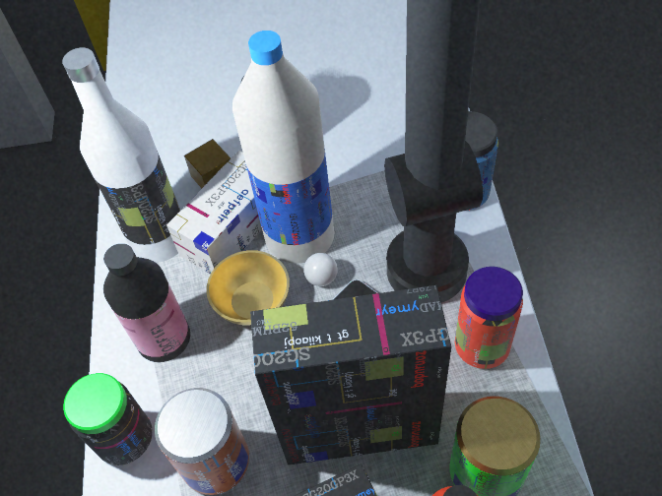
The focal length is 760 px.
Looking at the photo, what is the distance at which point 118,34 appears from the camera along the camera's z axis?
1197 millimetres

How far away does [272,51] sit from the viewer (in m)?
0.693

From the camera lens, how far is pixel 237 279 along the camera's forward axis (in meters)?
0.913

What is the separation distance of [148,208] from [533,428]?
47.5cm

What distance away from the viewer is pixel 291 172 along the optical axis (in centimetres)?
79.0

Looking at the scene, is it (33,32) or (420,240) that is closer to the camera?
(420,240)

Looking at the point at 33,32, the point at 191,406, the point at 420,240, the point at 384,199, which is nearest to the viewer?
the point at 191,406

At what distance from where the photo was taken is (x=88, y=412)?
72.8 cm

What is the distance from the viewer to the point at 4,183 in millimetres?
2103

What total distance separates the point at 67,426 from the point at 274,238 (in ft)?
3.376

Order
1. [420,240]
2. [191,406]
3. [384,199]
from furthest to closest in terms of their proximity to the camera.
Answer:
[384,199] > [420,240] > [191,406]

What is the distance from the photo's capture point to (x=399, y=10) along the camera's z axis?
1181mm

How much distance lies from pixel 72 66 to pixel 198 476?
16.08 inches

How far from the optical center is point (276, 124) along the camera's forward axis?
2.410ft

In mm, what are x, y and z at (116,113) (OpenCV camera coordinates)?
(-219, -137, 773)

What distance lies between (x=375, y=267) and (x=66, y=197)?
1386 mm

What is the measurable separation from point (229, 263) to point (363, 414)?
11.18 inches

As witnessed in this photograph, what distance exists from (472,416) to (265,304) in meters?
0.302

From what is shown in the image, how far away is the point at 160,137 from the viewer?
1.067 m

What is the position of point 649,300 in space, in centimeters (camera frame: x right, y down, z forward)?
(73.2, 12.1, 176.3)

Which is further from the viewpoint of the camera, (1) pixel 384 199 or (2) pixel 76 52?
(1) pixel 384 199

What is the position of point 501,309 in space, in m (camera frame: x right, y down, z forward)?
(0.165, 0.059, 0.738)

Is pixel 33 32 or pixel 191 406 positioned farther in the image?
pixel 33 32
